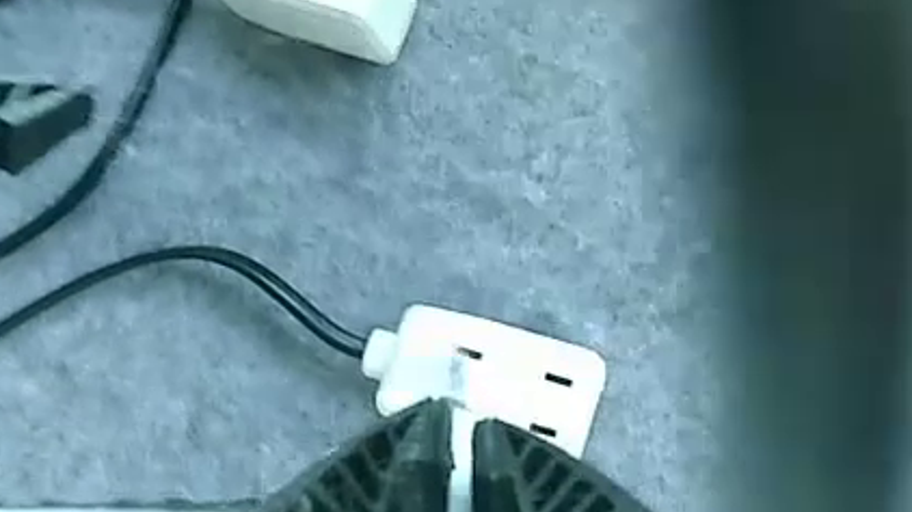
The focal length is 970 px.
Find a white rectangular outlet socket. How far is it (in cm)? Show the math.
Location: (539, 383)
Opposite edges: (374, 352), (597, 402)
Size in pixels = sqrt((597 - 374)^2 + (402 - 352)^2) = 229 px
Physical size ≈ 5.6 cm
Distance from the camera = focal length * physical size / size in pixels = 970 * 5.6 / 229 = 23.7 cm
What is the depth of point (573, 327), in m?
0.240
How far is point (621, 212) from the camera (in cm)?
24.3
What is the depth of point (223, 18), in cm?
26.3
